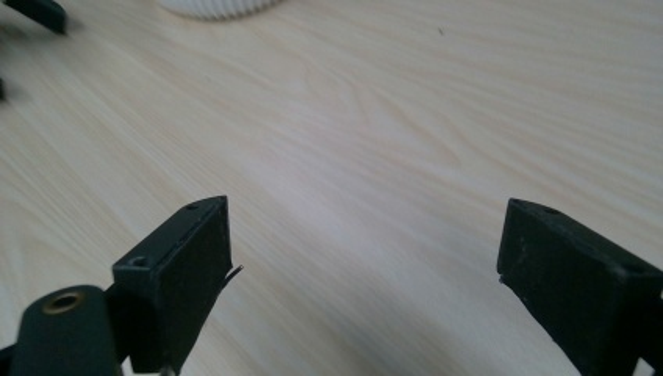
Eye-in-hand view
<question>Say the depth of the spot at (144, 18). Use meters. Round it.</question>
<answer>Depth: 0.29 m.</answer>
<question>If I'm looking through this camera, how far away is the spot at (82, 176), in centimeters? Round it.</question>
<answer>Close to 19 cm.</answer>
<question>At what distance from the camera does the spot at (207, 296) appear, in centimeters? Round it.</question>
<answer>Estimated at 8 cm.</answer>
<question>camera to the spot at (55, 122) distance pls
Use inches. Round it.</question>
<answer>That's 9 in.</answer>
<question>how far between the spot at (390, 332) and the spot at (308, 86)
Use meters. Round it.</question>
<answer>Approximately 0.16 m.</answer>
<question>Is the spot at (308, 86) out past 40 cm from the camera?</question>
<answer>no</answer>
